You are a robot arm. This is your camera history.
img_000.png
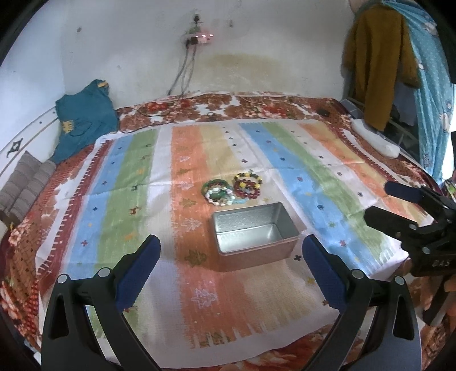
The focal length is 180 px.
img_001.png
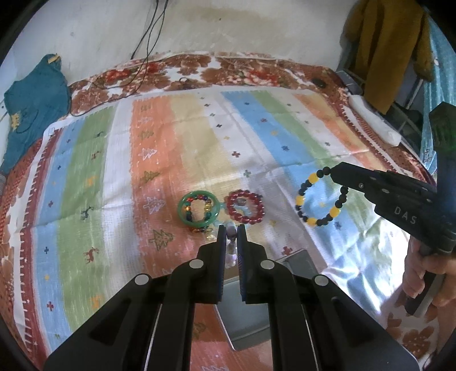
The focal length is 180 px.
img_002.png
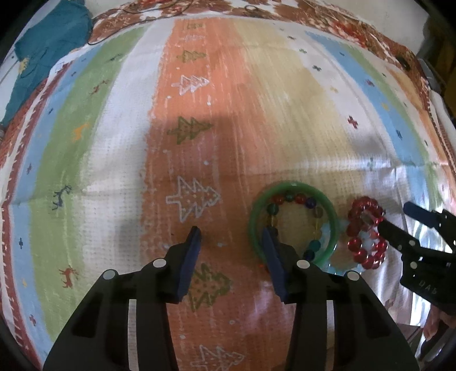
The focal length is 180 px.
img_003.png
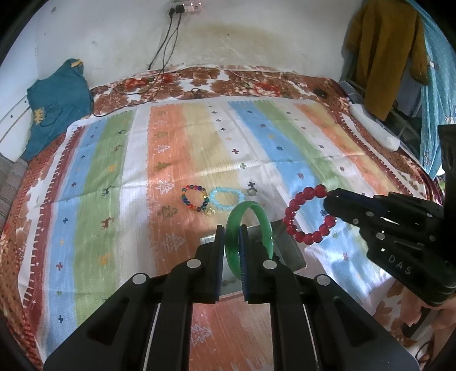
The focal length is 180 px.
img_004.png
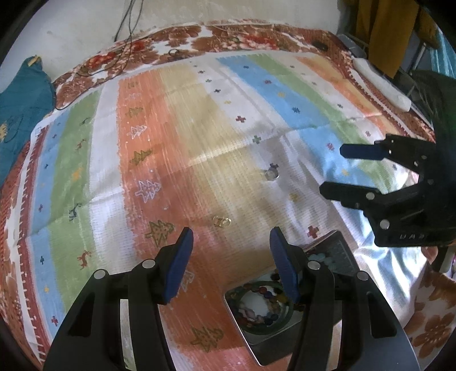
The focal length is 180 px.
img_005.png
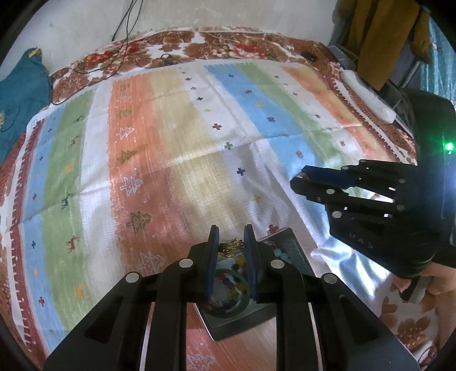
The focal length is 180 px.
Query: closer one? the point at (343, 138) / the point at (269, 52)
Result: The point at (343, 138).
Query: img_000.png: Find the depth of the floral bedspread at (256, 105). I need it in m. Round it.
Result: ~0.96 metres.
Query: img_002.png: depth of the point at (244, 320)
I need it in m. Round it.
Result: ~0.10 metres.
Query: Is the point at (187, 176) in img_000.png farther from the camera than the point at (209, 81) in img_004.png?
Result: Yes.
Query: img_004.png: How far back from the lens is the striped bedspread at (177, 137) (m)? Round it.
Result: ~0.28 metres.
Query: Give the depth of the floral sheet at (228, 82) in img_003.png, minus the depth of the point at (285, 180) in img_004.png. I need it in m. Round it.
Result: 0.51 metres.
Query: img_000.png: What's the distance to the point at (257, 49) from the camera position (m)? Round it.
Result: ~0.85 metres.
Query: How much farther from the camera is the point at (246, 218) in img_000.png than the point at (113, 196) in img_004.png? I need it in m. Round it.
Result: 0.12 metres.
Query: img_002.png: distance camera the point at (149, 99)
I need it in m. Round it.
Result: ~0.16 metres.
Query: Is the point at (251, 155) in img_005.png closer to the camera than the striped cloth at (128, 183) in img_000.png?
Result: Yes.
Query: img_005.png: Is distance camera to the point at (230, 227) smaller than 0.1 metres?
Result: No.
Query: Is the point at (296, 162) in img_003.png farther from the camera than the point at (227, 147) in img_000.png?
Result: No.
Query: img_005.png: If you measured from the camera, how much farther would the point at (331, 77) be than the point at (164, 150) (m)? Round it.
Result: ~0.36 metres.
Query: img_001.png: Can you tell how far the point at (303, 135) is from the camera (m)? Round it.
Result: ~0.49 metres.
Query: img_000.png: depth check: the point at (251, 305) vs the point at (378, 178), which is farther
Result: The point at (378, 178).
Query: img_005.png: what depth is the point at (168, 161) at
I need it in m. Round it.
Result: ~0.30 metres.
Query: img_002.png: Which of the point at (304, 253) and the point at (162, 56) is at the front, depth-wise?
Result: The point at (304, 253).
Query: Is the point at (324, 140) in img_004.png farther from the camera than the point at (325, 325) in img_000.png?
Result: Yes.
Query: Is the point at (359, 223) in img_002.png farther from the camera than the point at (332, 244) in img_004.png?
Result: No.
